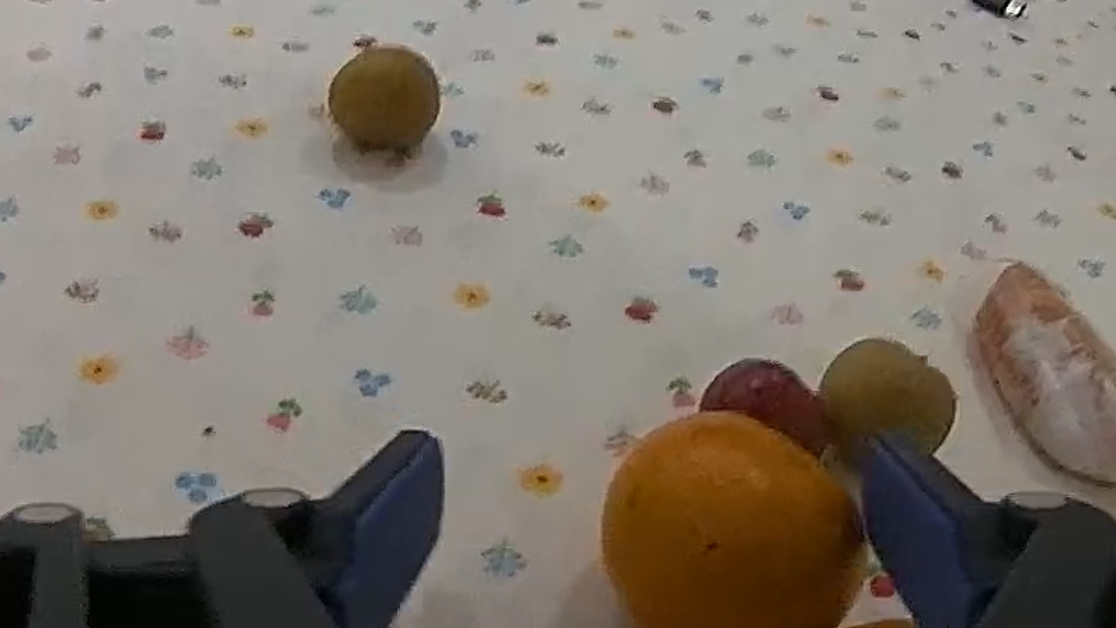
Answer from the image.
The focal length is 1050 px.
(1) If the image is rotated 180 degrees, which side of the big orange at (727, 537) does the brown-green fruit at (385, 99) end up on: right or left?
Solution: right
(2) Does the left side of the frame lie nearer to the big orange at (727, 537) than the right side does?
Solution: no
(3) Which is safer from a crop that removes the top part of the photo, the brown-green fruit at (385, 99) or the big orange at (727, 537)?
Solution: the big orange
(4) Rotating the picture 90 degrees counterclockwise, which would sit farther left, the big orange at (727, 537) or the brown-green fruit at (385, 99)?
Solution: the brown-green fruit
